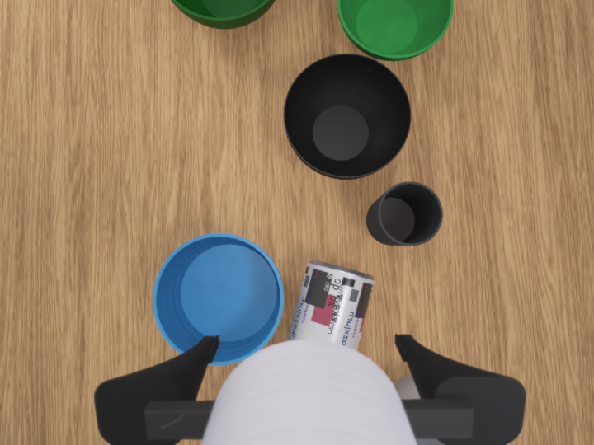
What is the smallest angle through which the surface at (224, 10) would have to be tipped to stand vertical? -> 90 degrees.
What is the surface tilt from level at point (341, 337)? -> 21 degrees.
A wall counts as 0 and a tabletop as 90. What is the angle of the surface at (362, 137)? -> 90 degrees.
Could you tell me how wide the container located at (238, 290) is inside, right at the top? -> 5 inches.
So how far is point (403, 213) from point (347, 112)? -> 5 inches.
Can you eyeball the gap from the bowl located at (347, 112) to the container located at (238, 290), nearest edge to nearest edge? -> 4 inches.
